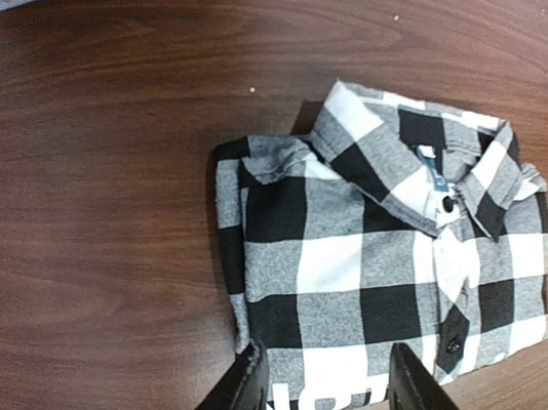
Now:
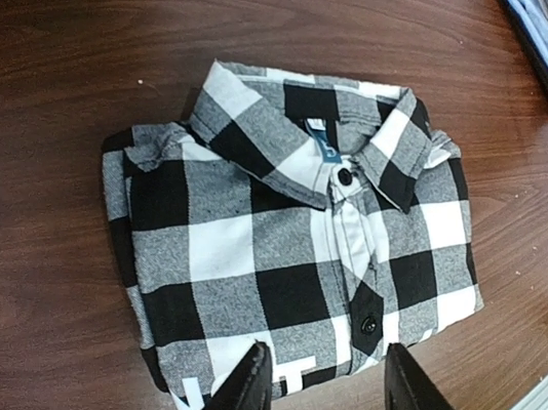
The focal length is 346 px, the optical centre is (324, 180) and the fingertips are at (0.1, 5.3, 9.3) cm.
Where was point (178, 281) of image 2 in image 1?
[284, 292]
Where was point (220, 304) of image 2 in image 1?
[322, 317]
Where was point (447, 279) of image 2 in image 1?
[524, 307]
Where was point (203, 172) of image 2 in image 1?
[322, 190]
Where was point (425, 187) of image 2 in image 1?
[513, 218]
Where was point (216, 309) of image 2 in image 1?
[317, 320]
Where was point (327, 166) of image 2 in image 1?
[436, 194]
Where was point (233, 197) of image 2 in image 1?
[347, 216]
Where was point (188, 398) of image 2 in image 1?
[275, 402]
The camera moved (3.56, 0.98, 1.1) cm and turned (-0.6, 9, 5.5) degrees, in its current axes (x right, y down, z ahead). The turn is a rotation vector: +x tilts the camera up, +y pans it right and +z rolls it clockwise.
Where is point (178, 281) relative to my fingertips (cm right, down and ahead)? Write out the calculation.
Match in image 1: (284, 292)
Lens distortion: too large to triangulate
Depth ≈ 17.9 cm
Right of the camera ≈ -8.3 cm
Down from the camera ≈ 5.7 cm
Offset = (right, down, depth) - fingertips = (-8.3, 5.7, 17.9) - (0.1, 5.3, 9.3) = (-8.4, 0.4, 8.6) cm
Would closing now pinch that exact spot? no
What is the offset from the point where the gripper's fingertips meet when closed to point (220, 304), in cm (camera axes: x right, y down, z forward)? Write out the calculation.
Match in image 1: (322, 317)
Lens distortion: too large to triangulate
Depth ≈ 18.4 cm
Right of the camera ≈ -6.0 cm
Down from the camera ≈ 7.1 cm
Offset = (right, down, depth) - fingertips = (-6.0, 7.1, 18.4) - (0.1, 5.3, 9.3) = (-6.1, 1.8, 9.1) cm
Would closing now pinch that exact spot? no
